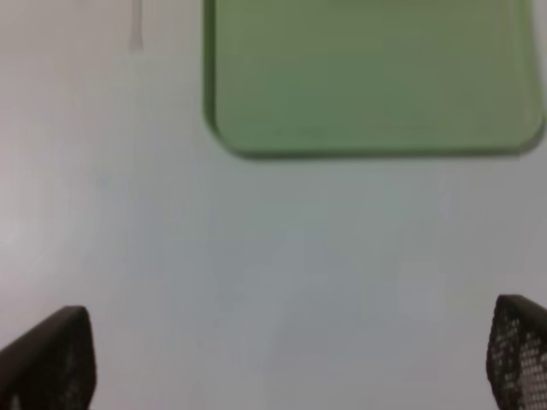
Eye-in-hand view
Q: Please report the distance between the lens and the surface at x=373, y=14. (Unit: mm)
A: 430
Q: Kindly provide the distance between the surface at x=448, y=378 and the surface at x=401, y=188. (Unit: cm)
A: 14.3
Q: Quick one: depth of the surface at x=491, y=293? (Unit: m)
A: 0.391
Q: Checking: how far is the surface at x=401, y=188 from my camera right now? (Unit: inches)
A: 15.9
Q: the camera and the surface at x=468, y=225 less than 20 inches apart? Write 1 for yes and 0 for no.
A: 1
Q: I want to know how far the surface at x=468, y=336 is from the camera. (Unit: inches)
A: 15.1
